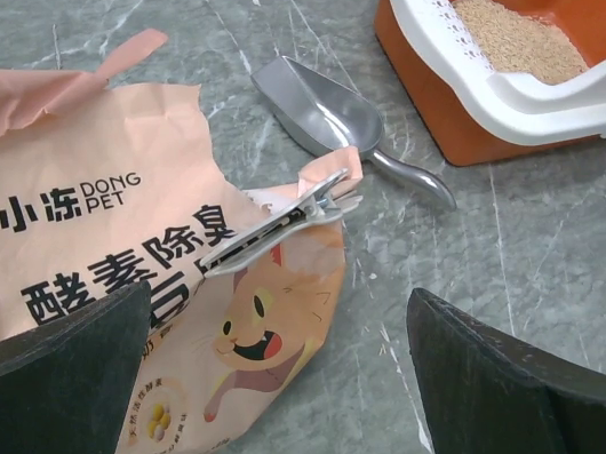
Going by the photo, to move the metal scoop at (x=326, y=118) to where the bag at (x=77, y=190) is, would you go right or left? Left
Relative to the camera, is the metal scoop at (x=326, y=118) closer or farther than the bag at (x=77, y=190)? Farther
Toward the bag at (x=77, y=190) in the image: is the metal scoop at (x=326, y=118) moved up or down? Down
